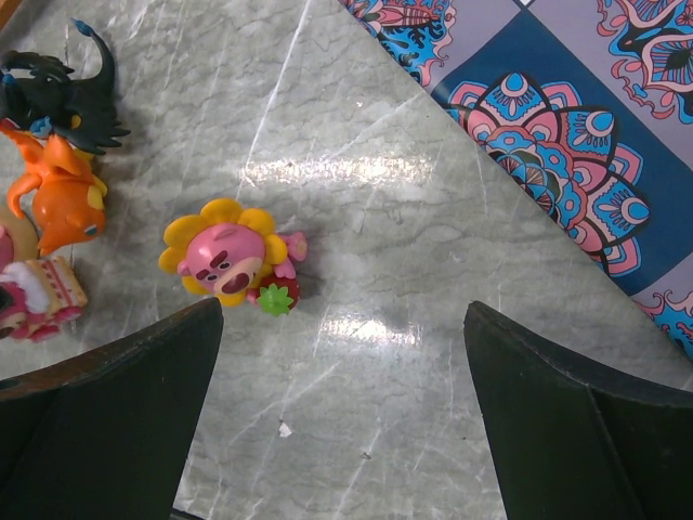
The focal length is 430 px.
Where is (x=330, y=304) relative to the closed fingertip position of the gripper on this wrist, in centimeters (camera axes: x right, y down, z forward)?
(-0.7, 0.6, 7.5)

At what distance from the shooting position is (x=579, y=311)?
0.597 ft

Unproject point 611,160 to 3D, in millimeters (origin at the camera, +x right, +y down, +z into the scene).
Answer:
(102, -39, 168)

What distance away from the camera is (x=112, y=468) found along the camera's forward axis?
85 millimetres

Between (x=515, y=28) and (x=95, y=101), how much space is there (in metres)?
0.232

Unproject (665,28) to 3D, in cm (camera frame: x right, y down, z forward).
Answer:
(12.0, -8.8, 16.2)

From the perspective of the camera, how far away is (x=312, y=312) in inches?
9.02

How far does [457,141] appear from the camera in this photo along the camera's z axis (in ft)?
0.640

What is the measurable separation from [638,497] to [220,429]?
0.797 feet

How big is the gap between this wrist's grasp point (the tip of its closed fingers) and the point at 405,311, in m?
0.068

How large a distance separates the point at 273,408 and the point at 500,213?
0.163 m

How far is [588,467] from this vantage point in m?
0.068

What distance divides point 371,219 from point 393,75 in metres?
0.070

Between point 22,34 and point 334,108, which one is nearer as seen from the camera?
point 334,108

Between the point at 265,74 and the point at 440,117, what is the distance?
0.099 m

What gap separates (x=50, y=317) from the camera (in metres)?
0.256

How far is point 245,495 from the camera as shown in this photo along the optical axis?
25.5 cm

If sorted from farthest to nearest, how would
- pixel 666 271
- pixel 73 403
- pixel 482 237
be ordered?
1. pixel 482 237
2. pixel 666 271
3. pixel 73 403

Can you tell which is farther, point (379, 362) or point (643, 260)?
point (379, 362)

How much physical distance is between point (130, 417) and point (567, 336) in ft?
0.555

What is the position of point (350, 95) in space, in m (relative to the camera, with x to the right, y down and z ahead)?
(-0.002, -0.081, 0.212)

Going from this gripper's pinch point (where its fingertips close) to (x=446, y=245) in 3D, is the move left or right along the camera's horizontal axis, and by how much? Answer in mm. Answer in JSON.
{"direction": "right", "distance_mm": 48}

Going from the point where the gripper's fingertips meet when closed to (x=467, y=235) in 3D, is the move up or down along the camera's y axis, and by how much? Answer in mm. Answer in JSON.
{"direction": "up", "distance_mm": 29}

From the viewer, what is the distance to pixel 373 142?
0.210m

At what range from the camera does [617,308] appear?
17.7cm

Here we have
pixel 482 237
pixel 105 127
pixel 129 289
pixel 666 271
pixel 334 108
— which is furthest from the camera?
pixel 129 289

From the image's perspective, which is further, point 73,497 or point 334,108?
point 334,108
